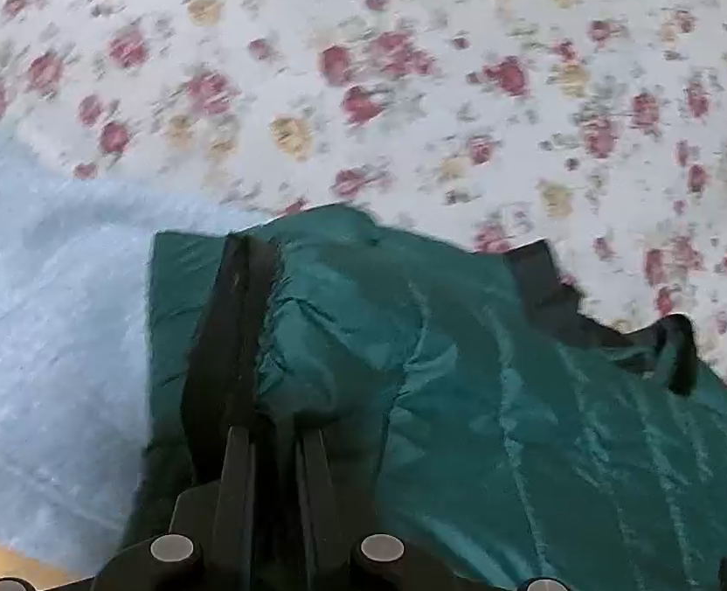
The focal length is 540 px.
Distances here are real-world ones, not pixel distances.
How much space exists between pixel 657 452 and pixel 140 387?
0.239 m

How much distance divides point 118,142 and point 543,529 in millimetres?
294

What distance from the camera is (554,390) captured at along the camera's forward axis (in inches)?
8.62

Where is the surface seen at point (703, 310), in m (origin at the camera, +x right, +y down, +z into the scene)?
(0.272, 0.009, 0.366)

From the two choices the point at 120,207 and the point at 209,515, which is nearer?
the point at 209,515

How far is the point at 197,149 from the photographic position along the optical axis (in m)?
0.294

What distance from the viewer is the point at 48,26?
27.4 cm

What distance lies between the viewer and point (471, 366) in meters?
0.196

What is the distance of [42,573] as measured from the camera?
0.140m

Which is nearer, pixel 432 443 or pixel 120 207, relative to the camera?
pixel 432 443

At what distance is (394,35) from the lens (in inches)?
12.06

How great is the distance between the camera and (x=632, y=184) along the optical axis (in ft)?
1.114

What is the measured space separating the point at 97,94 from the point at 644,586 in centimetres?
37.6

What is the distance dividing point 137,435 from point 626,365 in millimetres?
266

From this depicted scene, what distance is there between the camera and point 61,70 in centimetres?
27.7

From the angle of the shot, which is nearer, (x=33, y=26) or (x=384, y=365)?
(x=384, y=365)

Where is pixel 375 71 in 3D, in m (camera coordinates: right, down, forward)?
(0.011, -0.135, 0.307)

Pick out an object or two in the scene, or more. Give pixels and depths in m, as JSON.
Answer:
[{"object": "floral bedsheet", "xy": [365, 9], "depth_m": 0.304}]
